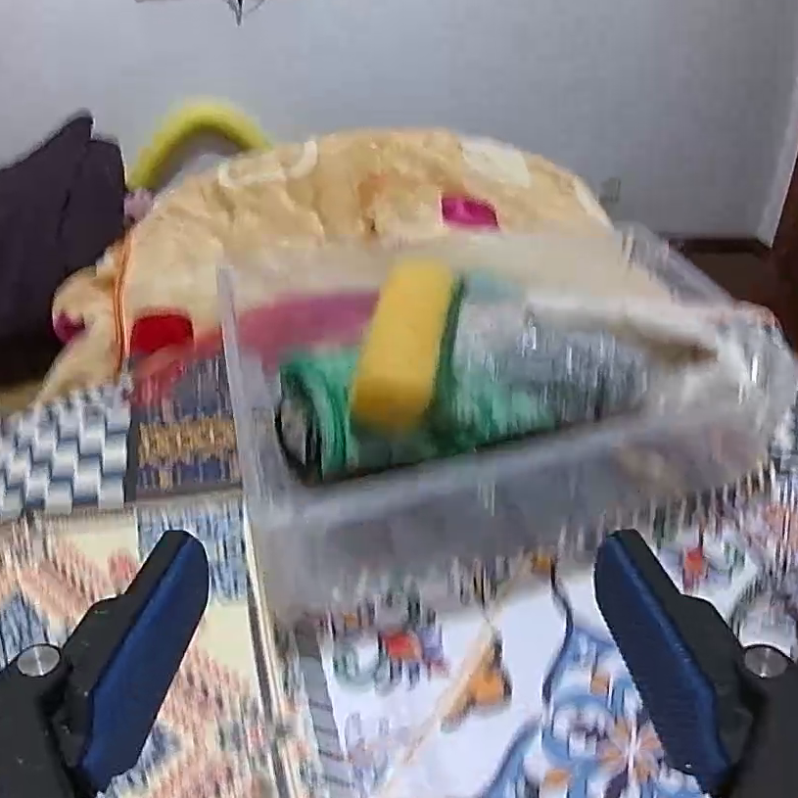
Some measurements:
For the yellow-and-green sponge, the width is 1.1 inches.
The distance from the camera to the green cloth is 8.5 inches.
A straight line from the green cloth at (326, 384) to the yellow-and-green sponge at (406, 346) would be 1.3 inches long.
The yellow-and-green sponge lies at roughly 7.9 inches from the camera.
